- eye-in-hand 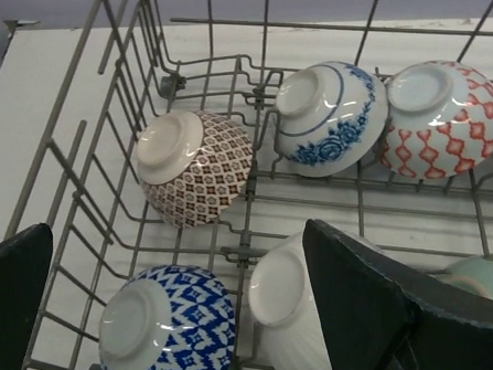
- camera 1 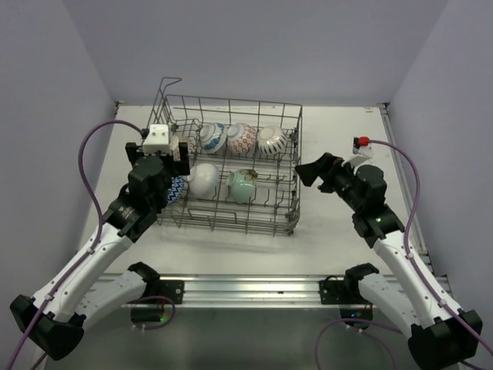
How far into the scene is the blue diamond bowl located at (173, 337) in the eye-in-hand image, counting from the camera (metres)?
0.29m
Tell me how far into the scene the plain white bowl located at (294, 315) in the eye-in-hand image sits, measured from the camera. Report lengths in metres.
0.29m
